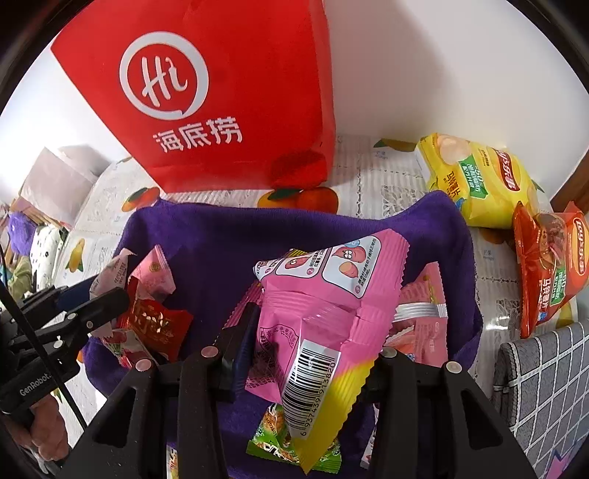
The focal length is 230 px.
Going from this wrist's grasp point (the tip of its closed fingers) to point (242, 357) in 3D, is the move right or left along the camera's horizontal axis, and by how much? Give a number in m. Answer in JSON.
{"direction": "left", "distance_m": 0.023}

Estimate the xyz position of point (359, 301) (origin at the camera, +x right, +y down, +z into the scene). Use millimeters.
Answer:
(22, 19, 83)

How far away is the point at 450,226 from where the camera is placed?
147 mm

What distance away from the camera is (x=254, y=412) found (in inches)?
5.51

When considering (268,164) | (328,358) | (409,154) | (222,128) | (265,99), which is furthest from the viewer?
(409,154)

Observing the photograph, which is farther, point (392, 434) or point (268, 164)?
point (268, 164)

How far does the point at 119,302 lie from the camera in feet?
0.378

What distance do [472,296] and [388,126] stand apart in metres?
0.224

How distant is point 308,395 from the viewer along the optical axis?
0.071 m

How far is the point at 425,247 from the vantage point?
156mm

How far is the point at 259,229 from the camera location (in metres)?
0.187

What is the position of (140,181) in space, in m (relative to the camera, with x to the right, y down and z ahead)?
(-0.261, -0.112, 0.291)

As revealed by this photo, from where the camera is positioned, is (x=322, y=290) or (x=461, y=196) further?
(x=461, y=196)

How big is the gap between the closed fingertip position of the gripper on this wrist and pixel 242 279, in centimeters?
7.9

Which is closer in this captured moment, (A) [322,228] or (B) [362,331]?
(B) [362,331]

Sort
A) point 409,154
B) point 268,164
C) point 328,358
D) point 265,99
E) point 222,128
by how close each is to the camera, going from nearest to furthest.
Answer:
point 328,358 → point 265,99 → point 222,128 → point 268,164 → point 409,154

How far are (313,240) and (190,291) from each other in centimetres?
12.1

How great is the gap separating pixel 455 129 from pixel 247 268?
0.303 metres

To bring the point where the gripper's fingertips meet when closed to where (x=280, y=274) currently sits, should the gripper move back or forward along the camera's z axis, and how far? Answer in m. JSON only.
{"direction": "back", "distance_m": 0.029}

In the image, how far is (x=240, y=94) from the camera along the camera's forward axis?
0.124m

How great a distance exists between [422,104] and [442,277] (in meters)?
0.205

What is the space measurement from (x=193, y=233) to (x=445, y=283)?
0.735 feet

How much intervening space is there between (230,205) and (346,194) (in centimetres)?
12.5

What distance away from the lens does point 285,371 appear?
0.256 feet

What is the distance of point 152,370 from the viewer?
0.201ft

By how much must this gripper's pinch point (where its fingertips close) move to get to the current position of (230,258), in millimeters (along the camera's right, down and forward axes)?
(-64, -29, 68)

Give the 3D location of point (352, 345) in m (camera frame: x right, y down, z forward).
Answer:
(0.019, 0.034, 0.075)
